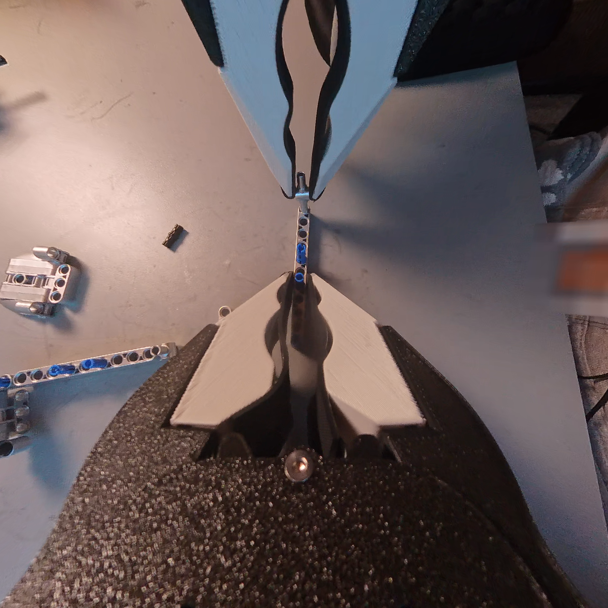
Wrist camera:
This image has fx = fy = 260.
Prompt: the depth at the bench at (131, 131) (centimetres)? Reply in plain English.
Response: Relative to the camera, the bench at (131, 131) sits at a depth of 17.6cm.

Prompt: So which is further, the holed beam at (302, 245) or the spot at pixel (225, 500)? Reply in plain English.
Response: Of the holed beam at (302, 245) and the spot at pixel (225, 500), the more remote from the camera is the holed beam at (302, 245).

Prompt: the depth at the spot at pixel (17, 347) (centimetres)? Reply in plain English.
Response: The z-distance from the camera to the spot at pixel (17, 347) is 14.7cm.

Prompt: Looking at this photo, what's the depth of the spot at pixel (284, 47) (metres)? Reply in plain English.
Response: From where the picture was taken, the spot at pixel (284, 47) is about 0.190m away.

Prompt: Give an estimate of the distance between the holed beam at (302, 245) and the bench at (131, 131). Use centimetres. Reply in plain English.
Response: The distance of the holed beam at (302, 245) from the bench at (131, 131) is about 14.7cm.

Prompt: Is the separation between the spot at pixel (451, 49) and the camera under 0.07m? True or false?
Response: false

